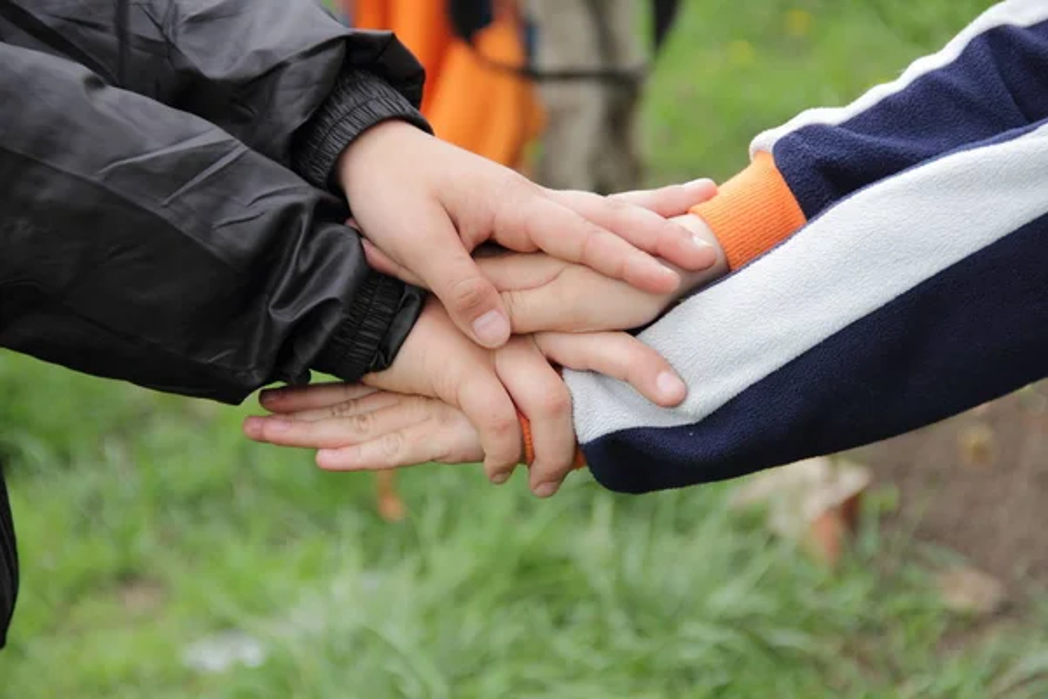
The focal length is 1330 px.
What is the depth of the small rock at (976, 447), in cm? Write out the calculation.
Endpoints: (976, 423), (976, 465)
True size ≈ 9.7 cm
Size in pixels = 465 − 423 = 42 px
Depth = focal length × true size ÷ size in pixels = 1330 × 9.7 ÷ 42 = 307.2 cm
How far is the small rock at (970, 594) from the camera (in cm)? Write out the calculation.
Endpoints: (937, 590), (1006, 590)
True size ≈ 14.0 cm
Size in pixels = 1006 − 937 = 69 px
Depth = focal length × true size ÷ size in pixels = 1330 × 14.0 ÷ 69 = 269.9 cm
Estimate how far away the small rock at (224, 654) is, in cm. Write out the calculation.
Endpoints: (181, 658), (265, 645)
True size ≈ 17.8 cm
Size in pixels = √((265 − 181)² + (658 − 645)²) = 85 px
Depth = focal length × true size ÷ size in pixels = 1330 × 17.8 ÷ 85 = 278.5 cm
